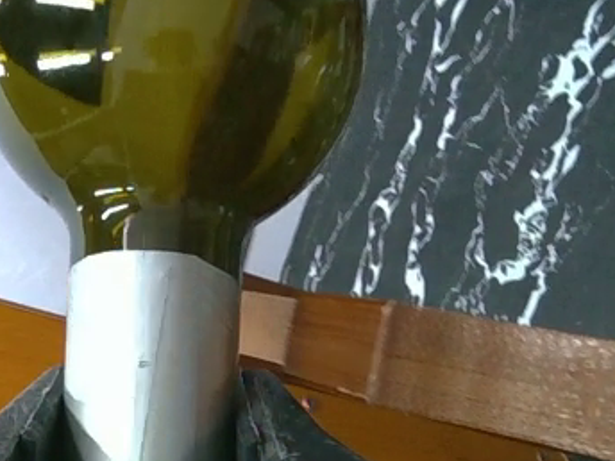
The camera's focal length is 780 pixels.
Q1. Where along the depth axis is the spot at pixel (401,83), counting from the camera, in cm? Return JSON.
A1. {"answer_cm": 61.4}

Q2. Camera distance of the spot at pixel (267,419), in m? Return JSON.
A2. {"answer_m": 0.112}

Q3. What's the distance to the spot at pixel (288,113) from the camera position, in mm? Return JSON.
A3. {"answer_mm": 127}

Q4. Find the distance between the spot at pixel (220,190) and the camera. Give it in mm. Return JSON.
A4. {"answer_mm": 123}

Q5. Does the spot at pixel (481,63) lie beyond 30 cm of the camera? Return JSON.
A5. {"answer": true}

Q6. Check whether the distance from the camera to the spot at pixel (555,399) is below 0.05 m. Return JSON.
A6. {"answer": false}

